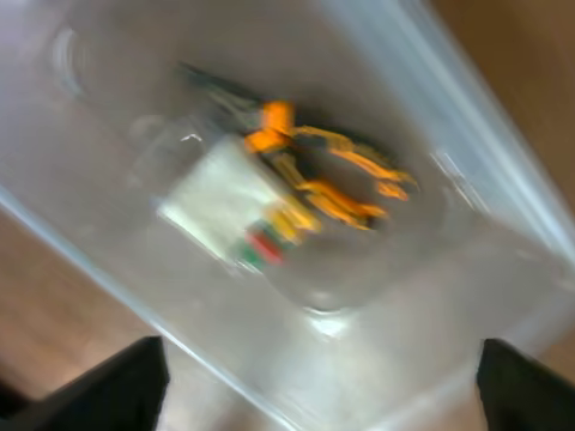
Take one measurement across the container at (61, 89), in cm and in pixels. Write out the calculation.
Actual size ≈ 40.5 cm
Edge pixels: (13, 214), (569, 214)
Size in the image = 569 - 13 = 556 px
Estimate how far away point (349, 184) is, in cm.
27.4
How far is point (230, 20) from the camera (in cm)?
23.8
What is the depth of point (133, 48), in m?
0.24
